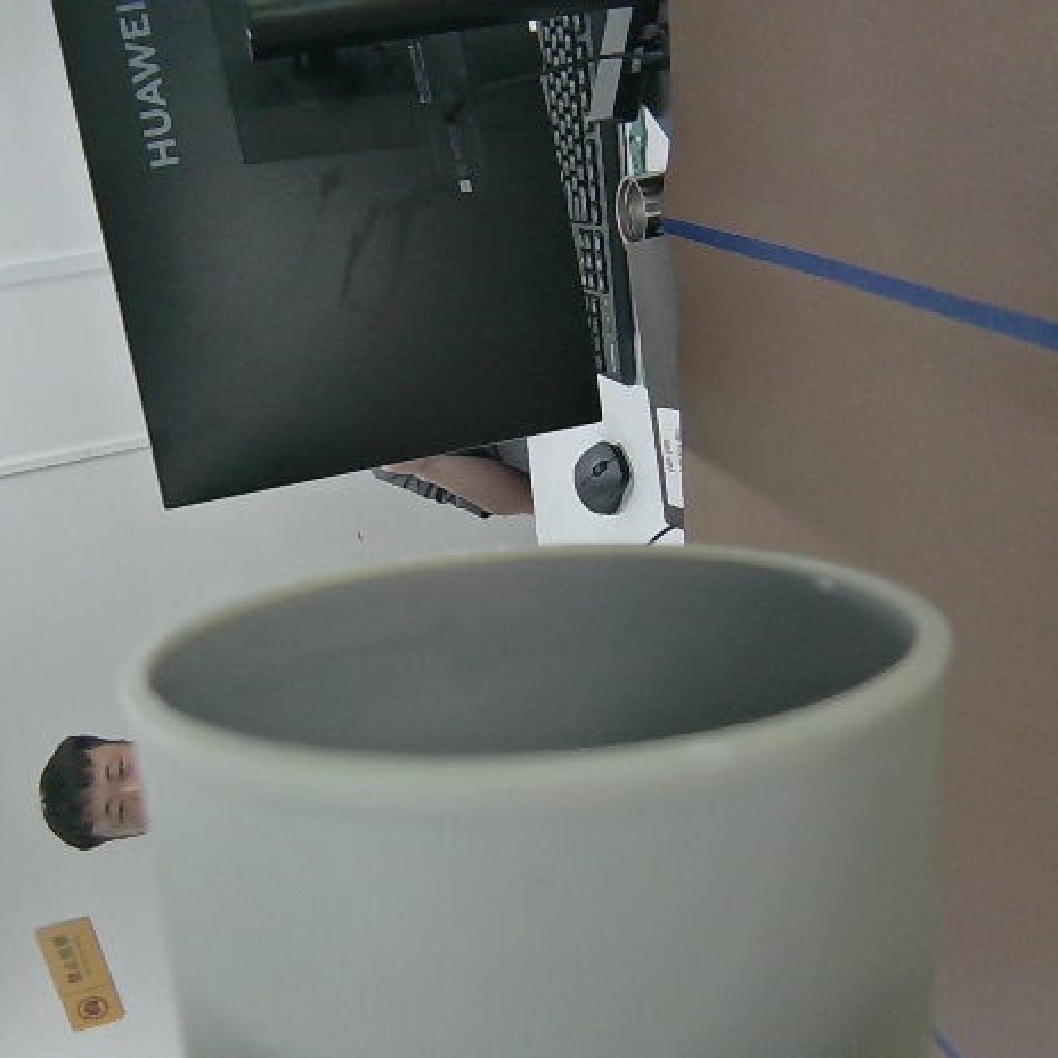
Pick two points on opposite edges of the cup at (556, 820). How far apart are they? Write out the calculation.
True size ≈ 8.1 cm
Edge pixels: (153, 820), (933, 820)
Size in pixels = 933 − 153 = 780 px
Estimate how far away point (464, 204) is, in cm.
73.1
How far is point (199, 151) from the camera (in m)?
0.684
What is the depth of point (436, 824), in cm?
8.2
